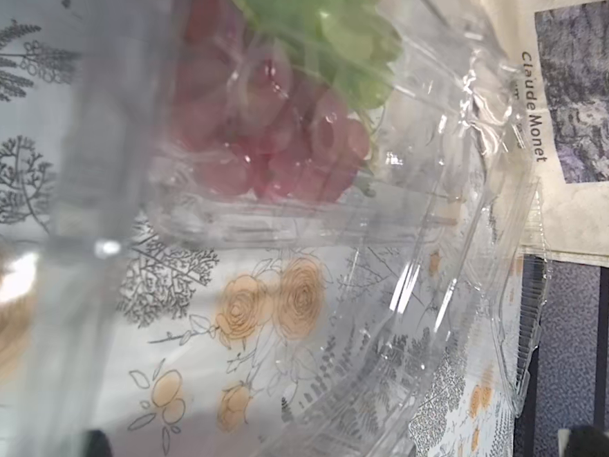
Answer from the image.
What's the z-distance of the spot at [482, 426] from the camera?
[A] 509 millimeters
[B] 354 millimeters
[A]
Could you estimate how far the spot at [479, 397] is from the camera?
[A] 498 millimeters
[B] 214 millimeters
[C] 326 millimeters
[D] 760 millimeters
[A]
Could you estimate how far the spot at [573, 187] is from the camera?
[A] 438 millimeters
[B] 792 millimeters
[A]
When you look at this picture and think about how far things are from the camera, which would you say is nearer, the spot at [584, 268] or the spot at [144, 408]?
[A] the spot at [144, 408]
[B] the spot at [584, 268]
[A]
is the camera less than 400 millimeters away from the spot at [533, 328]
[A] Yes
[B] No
[B]
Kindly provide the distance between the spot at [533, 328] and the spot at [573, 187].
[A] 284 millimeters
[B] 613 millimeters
[A]
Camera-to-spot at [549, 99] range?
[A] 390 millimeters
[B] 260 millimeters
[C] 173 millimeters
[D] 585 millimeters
[A]
